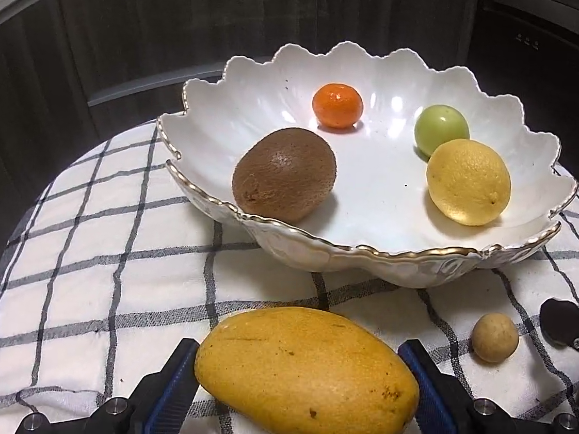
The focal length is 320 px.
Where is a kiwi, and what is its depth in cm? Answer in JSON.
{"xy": [284, 176], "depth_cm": 15.9}
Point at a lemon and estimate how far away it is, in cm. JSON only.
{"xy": [469, 182], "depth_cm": 16.0}
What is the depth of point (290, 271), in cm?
18.3
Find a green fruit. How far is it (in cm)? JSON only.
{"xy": [441, 129], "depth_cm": 21.6}
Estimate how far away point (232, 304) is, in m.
0.169
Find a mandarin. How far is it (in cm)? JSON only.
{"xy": [337, 106], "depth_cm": 25.1}
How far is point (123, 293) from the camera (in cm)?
17.2
